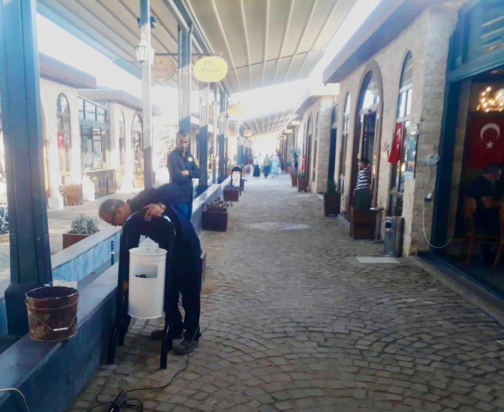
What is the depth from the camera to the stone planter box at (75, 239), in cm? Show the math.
Edges: (62, 248), (89, 235)
True size parallel to the image plane ≈ 41.4 cm
Size in pixels = √((89 − 62)² + (248 − 235)²) = 30 px
Focal length ≈ 410 px
Distance = focal length × true size ÷ size in pixels = 410 × 41.4 ÷ 30 = 565.8 cm
